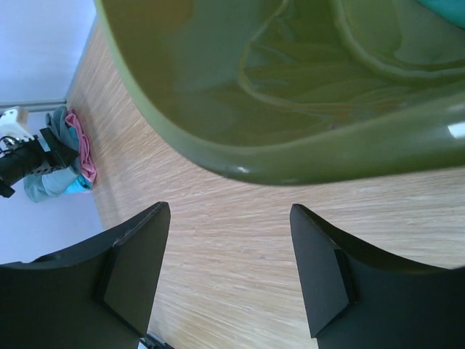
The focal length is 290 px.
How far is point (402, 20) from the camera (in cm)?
15.9
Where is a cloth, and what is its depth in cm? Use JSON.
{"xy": [88, 167], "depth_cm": 77.9}
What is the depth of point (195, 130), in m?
0.078
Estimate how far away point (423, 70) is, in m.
0.153
